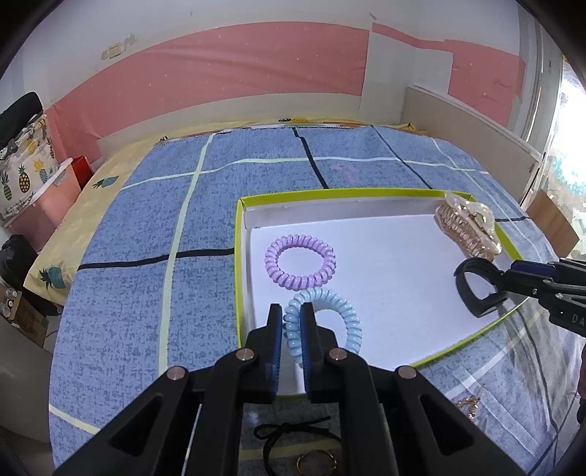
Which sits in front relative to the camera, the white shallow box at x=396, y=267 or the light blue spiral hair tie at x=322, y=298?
The light blue spiral hair tie
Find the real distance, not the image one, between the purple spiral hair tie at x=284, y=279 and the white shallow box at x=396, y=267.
9.4 centimetres
